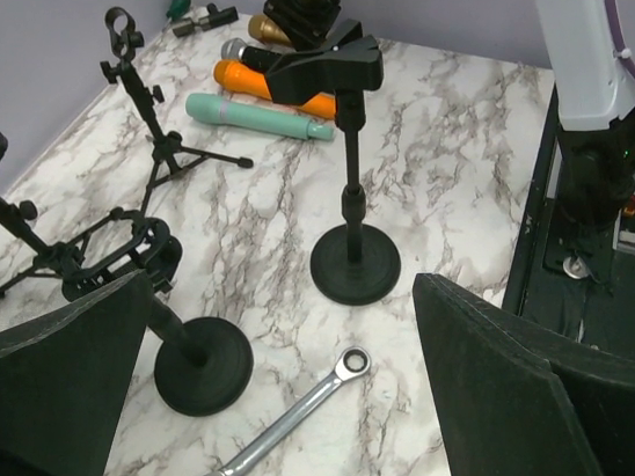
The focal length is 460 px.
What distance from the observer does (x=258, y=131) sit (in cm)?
70.3

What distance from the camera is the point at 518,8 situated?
2.314ft

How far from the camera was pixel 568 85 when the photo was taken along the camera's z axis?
0.46m

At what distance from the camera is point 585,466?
0.07 metres

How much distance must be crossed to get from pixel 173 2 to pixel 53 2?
0.892 ft

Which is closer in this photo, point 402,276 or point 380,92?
point 402,276

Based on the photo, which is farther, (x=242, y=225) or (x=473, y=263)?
(x=242, y=225)

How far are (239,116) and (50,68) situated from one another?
0.31 m

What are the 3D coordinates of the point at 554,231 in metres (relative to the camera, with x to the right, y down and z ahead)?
(0.294, -0.009, 0.569)

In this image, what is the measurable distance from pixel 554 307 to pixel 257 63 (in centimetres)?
56.5

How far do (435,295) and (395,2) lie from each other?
0.78 metres

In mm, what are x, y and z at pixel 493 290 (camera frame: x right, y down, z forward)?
(205, 61, 537)

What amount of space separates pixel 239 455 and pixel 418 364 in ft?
0.69

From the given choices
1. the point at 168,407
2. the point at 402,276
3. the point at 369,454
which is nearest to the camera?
the point at 369,454

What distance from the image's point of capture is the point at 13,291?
0.58m

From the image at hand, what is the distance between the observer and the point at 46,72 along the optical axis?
690 millimetres

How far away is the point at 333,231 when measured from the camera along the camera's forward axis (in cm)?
58.6

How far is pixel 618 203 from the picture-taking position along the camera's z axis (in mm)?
518

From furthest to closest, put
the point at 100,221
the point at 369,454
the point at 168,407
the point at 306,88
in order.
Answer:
the point at 100,221, the point at 168,407, the point at 369,454, the point at 306,88

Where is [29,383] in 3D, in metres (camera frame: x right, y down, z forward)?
(-0.053, 0.027, 0.081)

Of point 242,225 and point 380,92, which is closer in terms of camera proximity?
point 242,225

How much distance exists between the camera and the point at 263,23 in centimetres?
77.8

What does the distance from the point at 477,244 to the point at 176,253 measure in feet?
1.20
